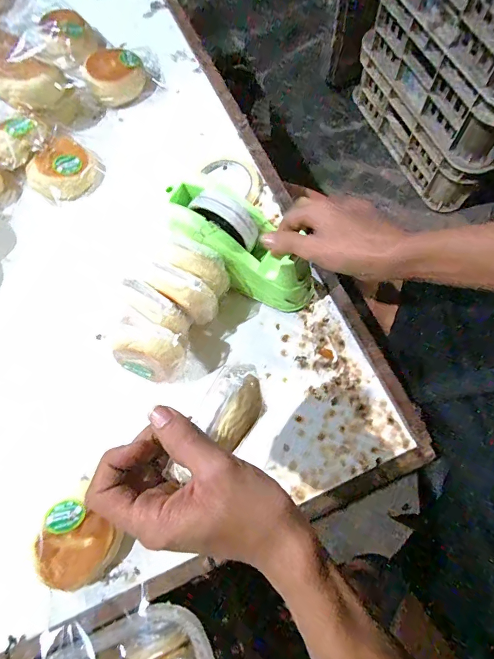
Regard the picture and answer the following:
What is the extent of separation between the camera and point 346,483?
0.427 meters

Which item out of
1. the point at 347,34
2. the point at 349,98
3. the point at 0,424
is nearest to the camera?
the point at 0,424

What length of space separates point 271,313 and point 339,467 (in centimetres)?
20.1

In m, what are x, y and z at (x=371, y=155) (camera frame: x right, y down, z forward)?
(0.293, -0.408, 0.892)

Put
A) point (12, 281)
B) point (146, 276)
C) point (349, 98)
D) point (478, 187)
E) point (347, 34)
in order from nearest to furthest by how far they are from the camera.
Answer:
point (146, 276) < point (12, 281) < point (478, 187) < point (347, 34) < point (349, 98)

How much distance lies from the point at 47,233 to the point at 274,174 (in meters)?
0.339

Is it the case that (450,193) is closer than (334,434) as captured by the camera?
No

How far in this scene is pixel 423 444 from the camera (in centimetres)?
43.4

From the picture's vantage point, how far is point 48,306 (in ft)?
1.723

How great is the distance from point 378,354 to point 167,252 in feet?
0.917

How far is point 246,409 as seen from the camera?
0.251 metres

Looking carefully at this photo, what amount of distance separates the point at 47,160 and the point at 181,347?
0.352m

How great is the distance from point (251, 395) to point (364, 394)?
248 millimetres

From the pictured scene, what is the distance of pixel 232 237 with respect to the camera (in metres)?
0.420

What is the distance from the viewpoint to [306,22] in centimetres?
86.5

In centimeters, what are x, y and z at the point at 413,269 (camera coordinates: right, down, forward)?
(15.5, -5.6, 35.4)

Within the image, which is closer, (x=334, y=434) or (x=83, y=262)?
(x=334, y=434)

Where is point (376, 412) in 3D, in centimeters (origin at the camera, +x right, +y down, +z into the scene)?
(15.4, 9.8, 45.2)

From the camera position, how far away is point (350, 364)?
470mm

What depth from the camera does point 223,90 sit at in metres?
0.606

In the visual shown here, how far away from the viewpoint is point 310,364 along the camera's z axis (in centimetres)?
47.0

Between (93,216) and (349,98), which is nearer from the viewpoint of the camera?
(93,216)

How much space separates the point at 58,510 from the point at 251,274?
1.041ft
